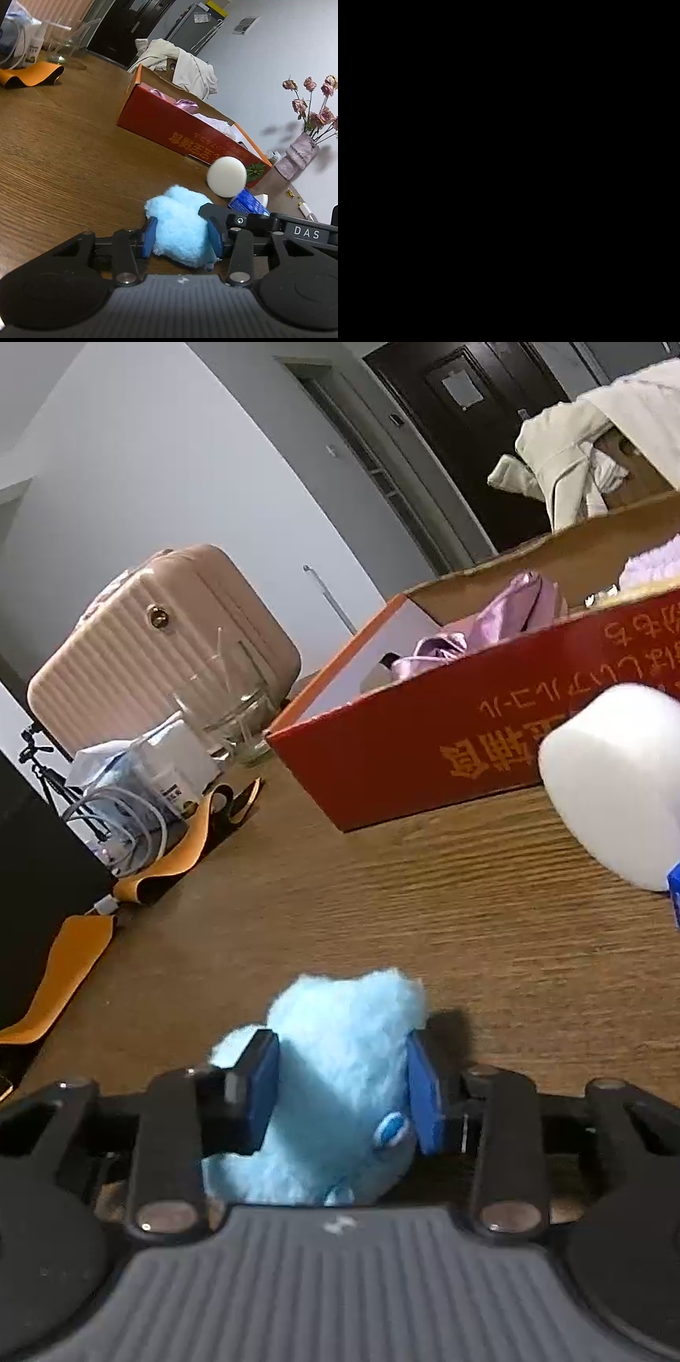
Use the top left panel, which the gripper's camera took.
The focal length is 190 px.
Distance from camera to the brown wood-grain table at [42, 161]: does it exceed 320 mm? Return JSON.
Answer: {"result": false}
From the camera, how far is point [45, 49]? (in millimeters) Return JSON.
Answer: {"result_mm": 333}
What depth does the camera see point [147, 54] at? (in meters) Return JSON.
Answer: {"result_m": 1.011}
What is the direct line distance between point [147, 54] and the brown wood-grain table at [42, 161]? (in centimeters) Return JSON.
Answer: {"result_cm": 108.6}
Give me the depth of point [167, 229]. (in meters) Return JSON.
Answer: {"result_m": 0.146}
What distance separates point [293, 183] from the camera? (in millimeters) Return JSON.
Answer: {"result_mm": 856}
